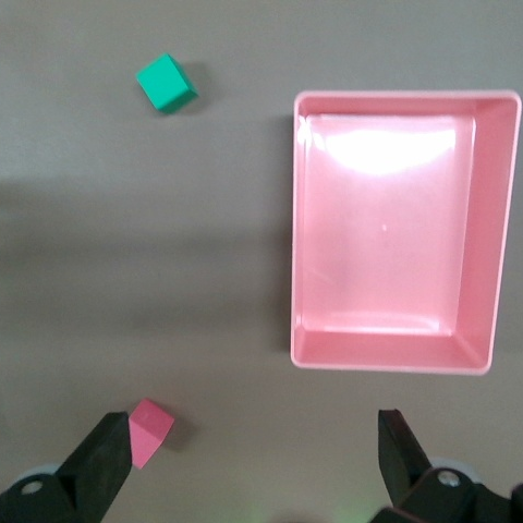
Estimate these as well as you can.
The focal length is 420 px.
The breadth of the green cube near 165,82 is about 5.4cm.
